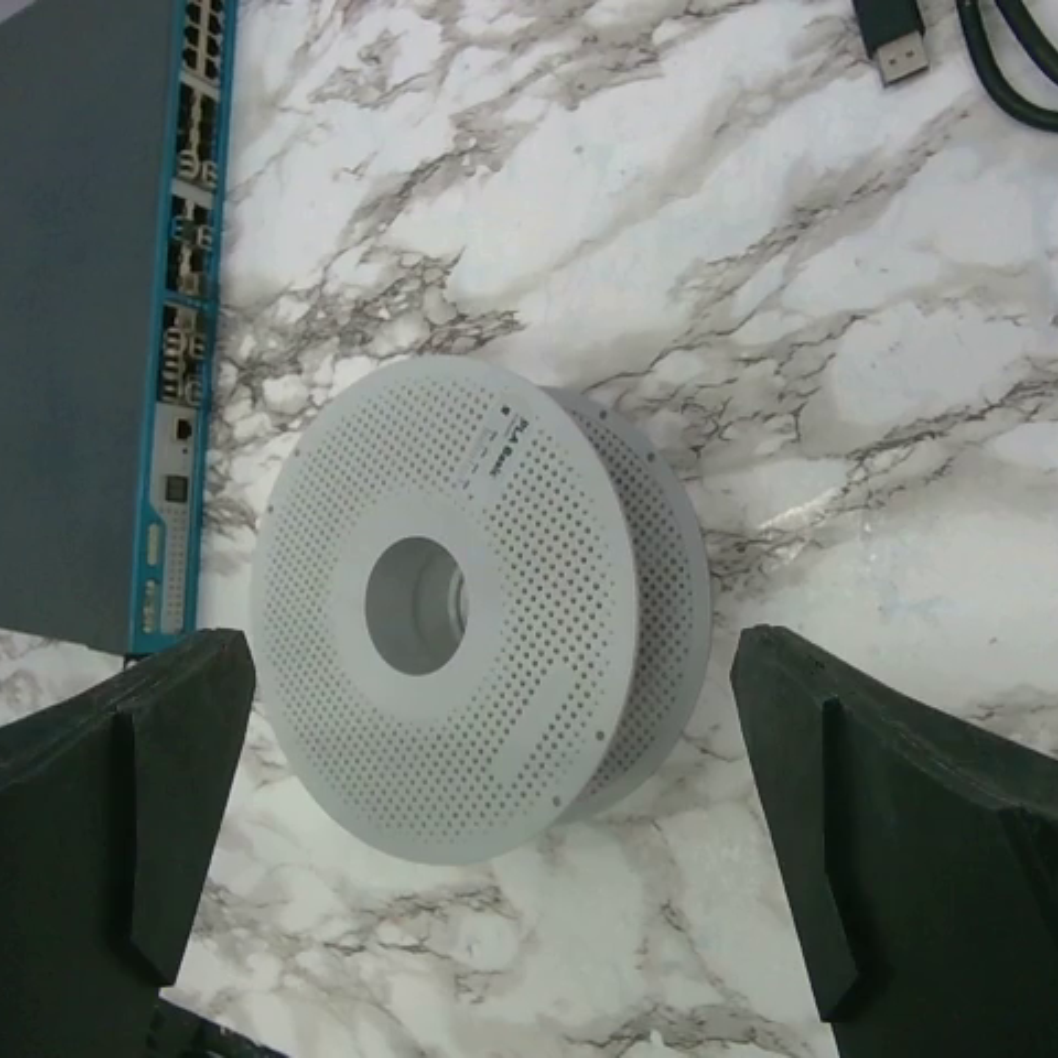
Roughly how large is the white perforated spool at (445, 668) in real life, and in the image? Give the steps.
Actual span ≈ 19.5 cm
Endpoints: (445, 358), (445, 862)
Span in the image = 862 - 358 = 504 px
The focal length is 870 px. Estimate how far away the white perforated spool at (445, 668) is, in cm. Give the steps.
Depth = focal length · actual span / span in the image = 870 · 19.5 / 504 = 33.7 cm
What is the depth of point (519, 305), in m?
0.405
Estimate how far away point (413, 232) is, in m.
0.446
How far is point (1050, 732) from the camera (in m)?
0.276
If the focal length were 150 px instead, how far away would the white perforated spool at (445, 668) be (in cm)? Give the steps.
Depth = focal length · actual span / span in the image = 150 · 19.5 / 504 = 5.8 cm
